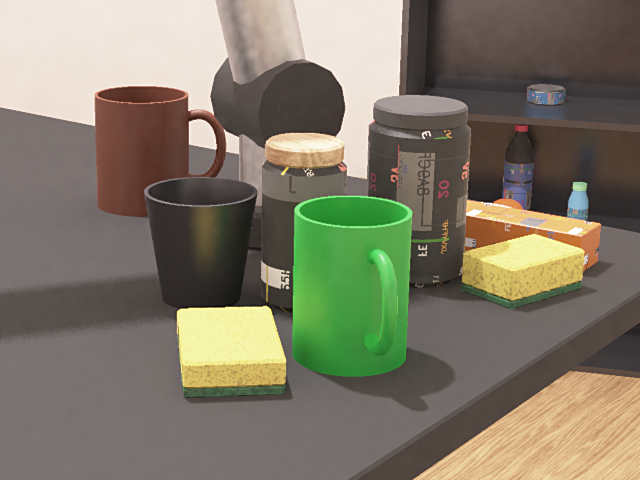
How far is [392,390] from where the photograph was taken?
2.921ft

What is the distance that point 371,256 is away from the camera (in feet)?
2.883

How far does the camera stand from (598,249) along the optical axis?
1165mm

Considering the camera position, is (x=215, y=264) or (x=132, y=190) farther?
(x=132, y=190)

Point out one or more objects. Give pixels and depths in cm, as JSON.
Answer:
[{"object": "mug", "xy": [351, 285], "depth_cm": 89.2}, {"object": "cup", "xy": [201, 239], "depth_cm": 100.2}]

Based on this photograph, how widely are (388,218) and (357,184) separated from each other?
46.3 cm

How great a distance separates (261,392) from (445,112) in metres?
0.302

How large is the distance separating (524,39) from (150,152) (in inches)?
76.96

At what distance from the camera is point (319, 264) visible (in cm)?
89.5

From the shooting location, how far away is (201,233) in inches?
39.38

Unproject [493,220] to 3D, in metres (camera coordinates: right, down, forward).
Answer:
(0.152, -0.017, 1.163)

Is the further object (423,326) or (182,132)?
(182,132)

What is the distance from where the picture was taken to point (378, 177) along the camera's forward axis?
1076 millimetres

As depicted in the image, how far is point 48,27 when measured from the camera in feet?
15.427

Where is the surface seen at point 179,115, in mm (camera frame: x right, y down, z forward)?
(-134, -119, 1267)

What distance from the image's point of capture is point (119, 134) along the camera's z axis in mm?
1253

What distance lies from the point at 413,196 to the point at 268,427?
29.8cm

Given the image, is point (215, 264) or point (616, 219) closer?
point (215, 264)
